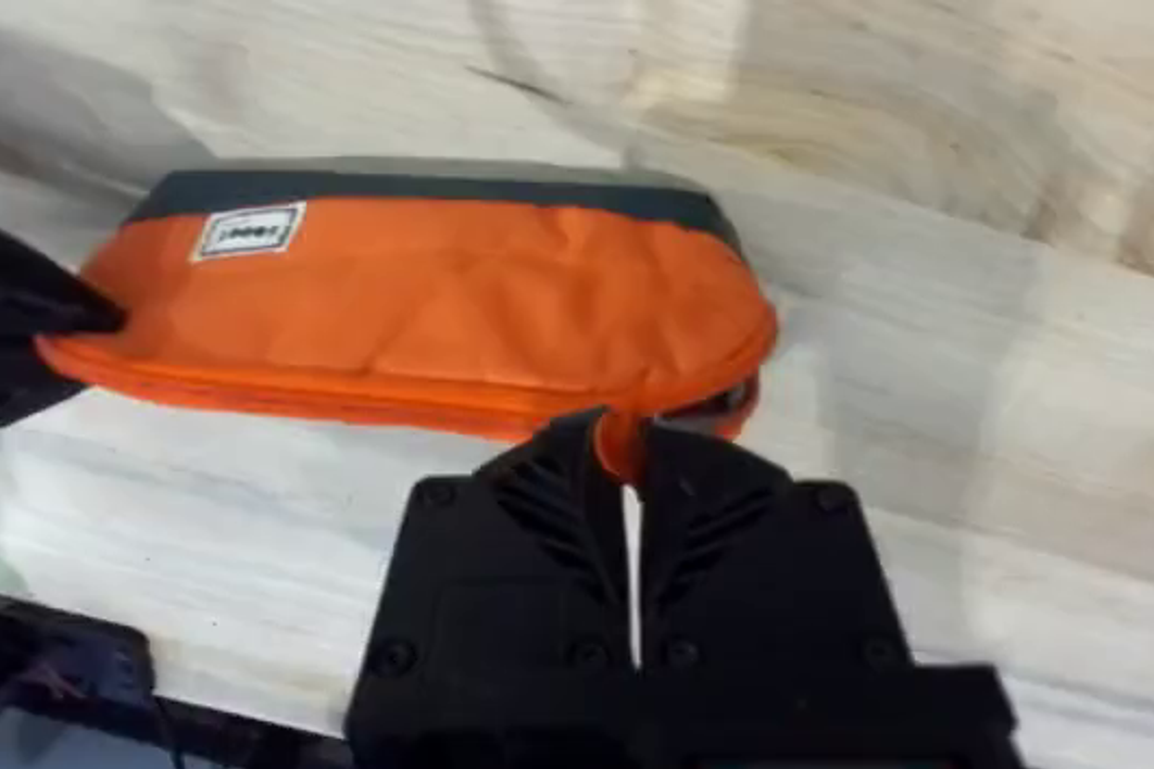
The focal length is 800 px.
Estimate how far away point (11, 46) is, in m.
0.273
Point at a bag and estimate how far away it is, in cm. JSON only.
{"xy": [427, 307], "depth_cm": 23.5}
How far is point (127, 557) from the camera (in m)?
0.431
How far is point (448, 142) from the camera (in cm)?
27.8
